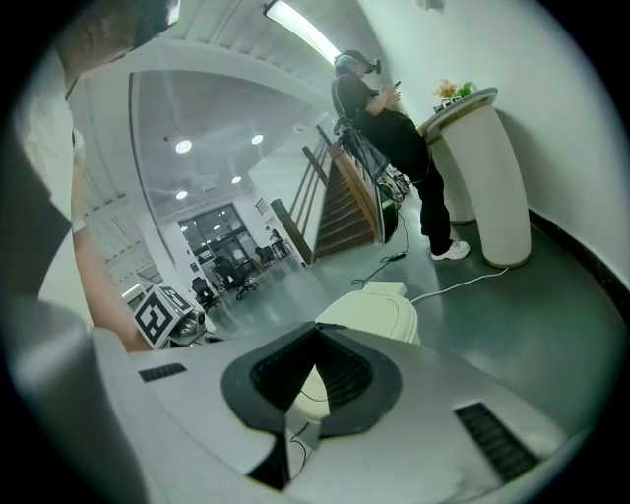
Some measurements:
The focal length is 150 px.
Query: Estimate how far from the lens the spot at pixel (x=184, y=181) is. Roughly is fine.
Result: About 4.1 m from the camera.
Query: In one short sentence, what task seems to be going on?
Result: No clear task can be made out, as the gripper is empty while a person stands nearby.
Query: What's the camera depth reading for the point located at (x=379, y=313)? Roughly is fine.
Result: Approximately 0.3 m.
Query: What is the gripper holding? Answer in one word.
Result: Nothing
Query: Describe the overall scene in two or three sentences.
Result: A fisheye view shows a bright indoor space with white walls, a smooth greenish floor and a wooden staircase. A person in dark clothes and white shoes stands beside a curved white counter with flowers on top, and office chairs can be seen in the background. The gripper is in the foreground, with a pale rounded object on the floor beyond it.
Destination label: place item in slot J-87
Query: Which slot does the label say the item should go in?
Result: Slot J-87
